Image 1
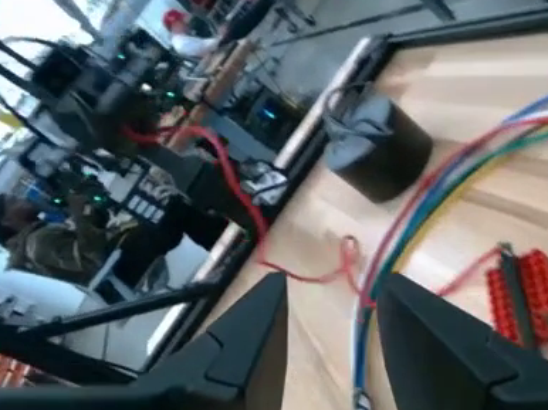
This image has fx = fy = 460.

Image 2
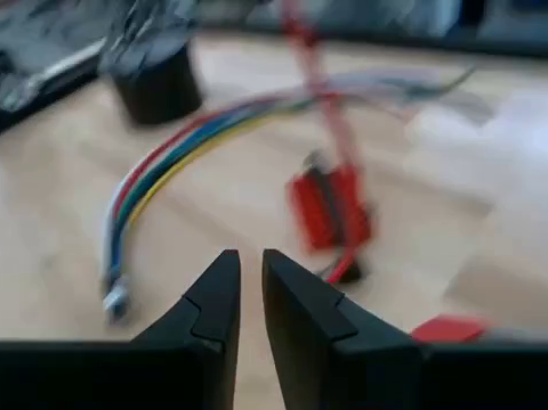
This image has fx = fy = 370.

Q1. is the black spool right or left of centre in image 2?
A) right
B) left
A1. B)

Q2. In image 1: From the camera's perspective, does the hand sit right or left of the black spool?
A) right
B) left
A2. B)

